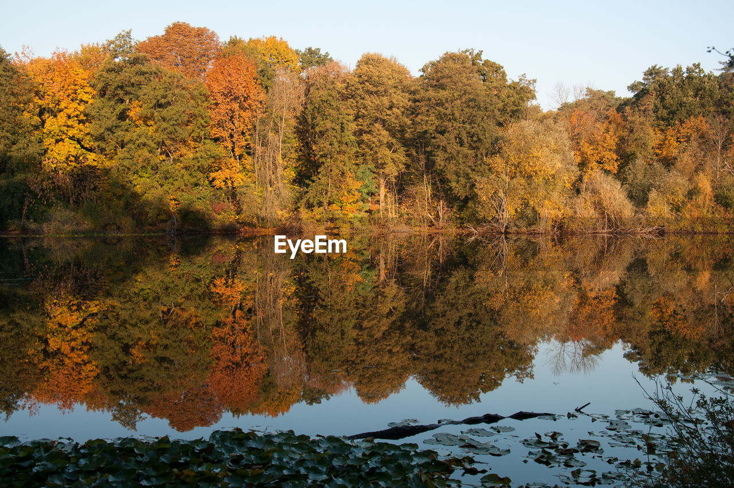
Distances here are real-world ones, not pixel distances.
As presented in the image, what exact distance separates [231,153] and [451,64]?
60.9ft

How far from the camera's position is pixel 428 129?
42.3 metres

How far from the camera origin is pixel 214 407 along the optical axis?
6.16m

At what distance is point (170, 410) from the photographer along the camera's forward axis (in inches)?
239

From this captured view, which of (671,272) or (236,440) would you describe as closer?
(236,440)

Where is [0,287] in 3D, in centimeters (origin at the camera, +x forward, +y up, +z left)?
(1401, -112, 943)

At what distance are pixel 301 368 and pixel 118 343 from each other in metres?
3.28

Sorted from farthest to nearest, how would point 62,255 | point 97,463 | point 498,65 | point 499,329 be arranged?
point 498,65, point 62,255, point 499,329, point 97,463

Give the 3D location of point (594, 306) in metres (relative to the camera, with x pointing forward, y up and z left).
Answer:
(12.01, -1.39, -5.03)

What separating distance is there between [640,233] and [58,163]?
3960cm

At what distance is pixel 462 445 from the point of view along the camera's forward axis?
5.02 m

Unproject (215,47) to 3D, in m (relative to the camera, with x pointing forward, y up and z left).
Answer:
(52.94, 19.12, 14.77)

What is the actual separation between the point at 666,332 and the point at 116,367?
354 inches

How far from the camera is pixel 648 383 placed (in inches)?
278

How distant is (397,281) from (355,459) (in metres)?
11.8

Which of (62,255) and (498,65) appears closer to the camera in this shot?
(62,255)

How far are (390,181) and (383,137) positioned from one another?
5184mm

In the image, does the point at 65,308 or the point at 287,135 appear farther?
the point at 287,135

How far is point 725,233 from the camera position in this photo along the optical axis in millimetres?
37656

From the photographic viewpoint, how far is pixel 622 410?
6102 millimetres

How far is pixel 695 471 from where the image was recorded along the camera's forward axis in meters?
3.71

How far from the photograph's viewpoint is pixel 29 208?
3416 cm

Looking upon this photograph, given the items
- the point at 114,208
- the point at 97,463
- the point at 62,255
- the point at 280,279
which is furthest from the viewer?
the point at 114,208
